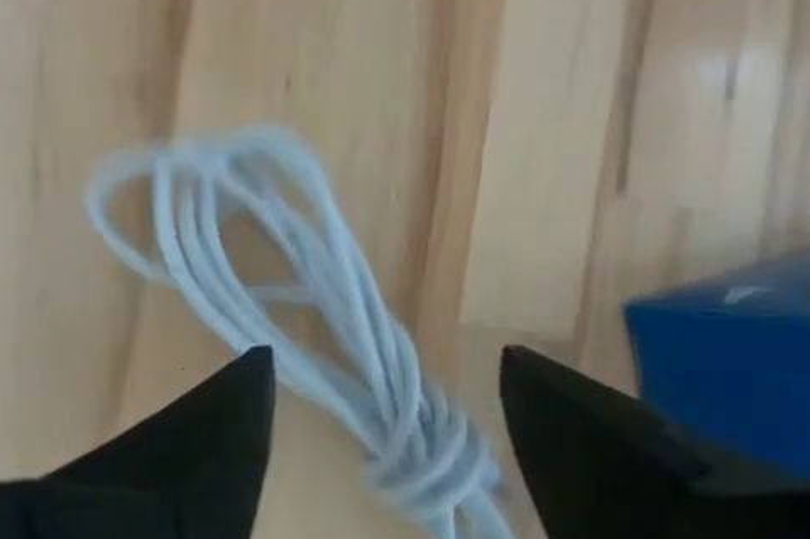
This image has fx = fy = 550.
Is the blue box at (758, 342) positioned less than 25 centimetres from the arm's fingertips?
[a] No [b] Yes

b

